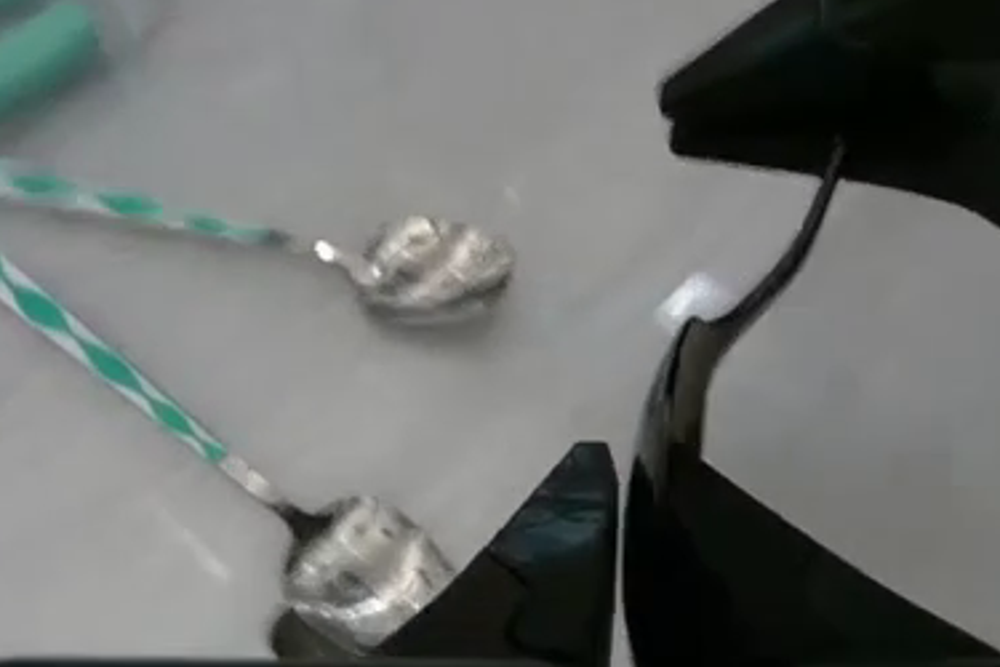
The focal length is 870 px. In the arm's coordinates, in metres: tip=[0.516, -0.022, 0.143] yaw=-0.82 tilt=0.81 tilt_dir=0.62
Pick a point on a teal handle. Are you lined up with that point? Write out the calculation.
Teal handle: at (30, 62)
Spot straight below the gripper: (504, 626)
Gap right in the image ≈ -0.159 m
Gap up in the image ≈ 0.170 m
Image right, in the arm's axes = (cos(yaw), sin(yaw)) = (cos(-0.82), sin(-0.82)) = (0.682, -0.731)
Image up, in the arm's axes = (-sin(yaw), cos(yaw)) = (0.731, 0.682)
Move = gap right × image right + gap up × image up = -0.159 × (0.682, -0.731) + 0.170 × (0.731, 0.682) = (0.016, 0.232) m
Target = tip + move = (0.516, -0.022) + (0.016, 0.232) = (0.532, 0.210) m
Distance to move = √(0.016² + 0.232²) = 0.233 m
Lined up (within 0.02 m)? 0.233 ≥ 0.02, so no
